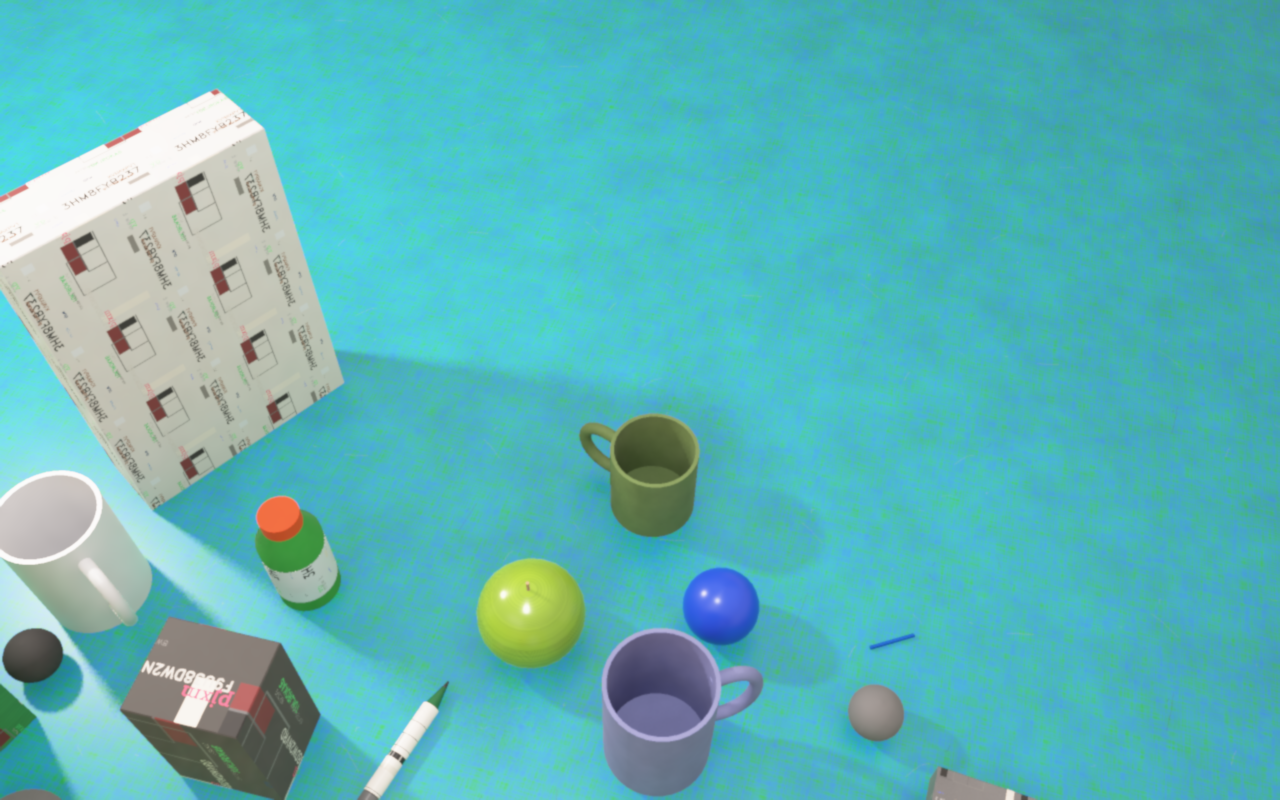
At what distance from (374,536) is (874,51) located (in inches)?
32.21

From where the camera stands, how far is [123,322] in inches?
31.18

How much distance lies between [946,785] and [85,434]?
756 mm

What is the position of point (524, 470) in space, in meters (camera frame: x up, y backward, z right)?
(-0.060, -0.959, -0.098)

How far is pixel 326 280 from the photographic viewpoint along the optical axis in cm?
108.6

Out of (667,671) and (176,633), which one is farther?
(667,671)

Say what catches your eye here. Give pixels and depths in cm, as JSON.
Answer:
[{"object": "ball", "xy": [876, 712], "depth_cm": 79.6}, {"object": "box", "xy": [223, 708], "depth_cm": 70.0}]

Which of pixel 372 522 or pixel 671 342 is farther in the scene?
pixel 671 342

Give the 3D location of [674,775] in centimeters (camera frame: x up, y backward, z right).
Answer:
(-25.5, -76.5, 2.3)

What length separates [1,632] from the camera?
33.94 inches

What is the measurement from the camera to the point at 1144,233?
114.4 cm

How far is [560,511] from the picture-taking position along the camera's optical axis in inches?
36.82

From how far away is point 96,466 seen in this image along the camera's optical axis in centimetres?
95.4

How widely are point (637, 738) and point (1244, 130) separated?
995 millimetres

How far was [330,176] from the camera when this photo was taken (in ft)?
3.851

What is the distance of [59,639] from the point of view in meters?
0.840

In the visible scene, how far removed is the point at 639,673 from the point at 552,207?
0.532m

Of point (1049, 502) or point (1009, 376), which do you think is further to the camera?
point (1009, 376)
